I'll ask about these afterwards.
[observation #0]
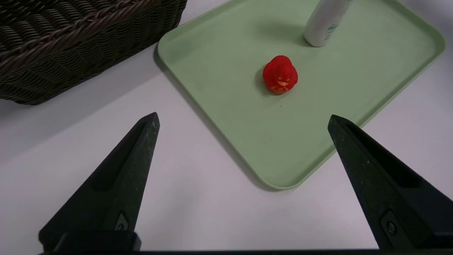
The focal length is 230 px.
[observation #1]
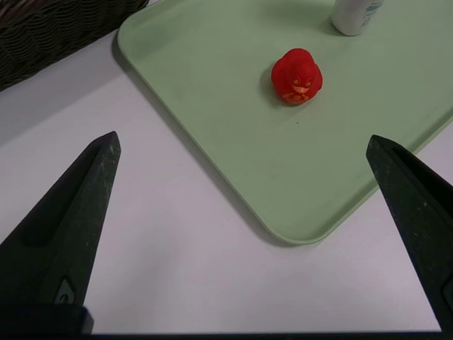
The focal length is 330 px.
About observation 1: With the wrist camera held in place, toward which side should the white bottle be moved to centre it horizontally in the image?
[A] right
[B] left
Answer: B
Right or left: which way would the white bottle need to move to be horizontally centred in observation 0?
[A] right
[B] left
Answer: B
